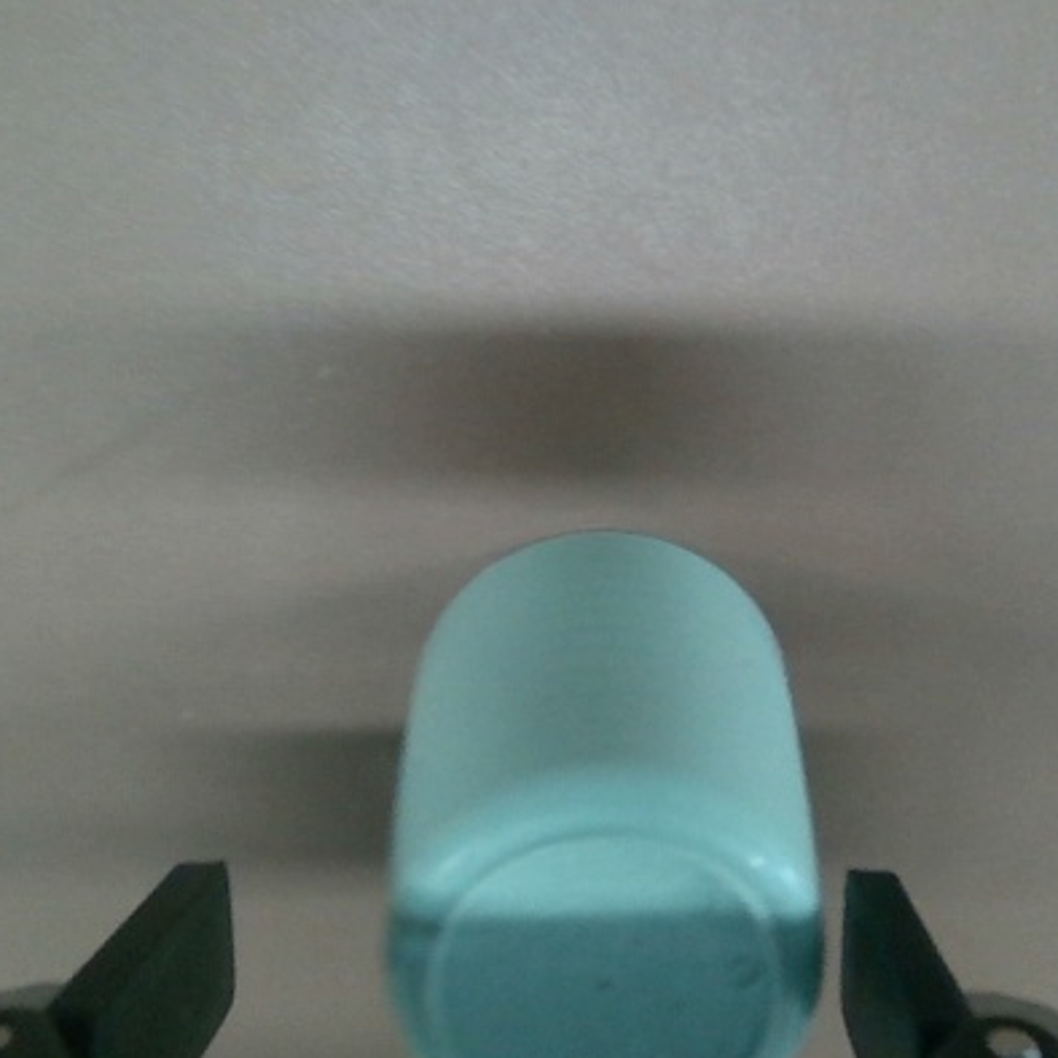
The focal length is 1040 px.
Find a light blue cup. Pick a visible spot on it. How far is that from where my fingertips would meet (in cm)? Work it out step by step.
Where the fingertips would meet: at (547, 895), depth ≈ 16.4 cm
Light blue cup: at (605, 930), depth ≈ 12.3 cm
Ahead = object depth - fingertip depth = 12.3 - 16.4 = -4.1 cm
Right of the fingertips ≈ 1.0 cm
Down from the fingertips ≈ -1.0 cm
Distance = √(ahead² + right² + down²) = √((-4.1)² + 1.0² + (-1.0)²) = 4.3 cm
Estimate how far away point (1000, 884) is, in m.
0.220
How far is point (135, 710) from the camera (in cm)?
20.5
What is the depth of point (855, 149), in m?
0.184
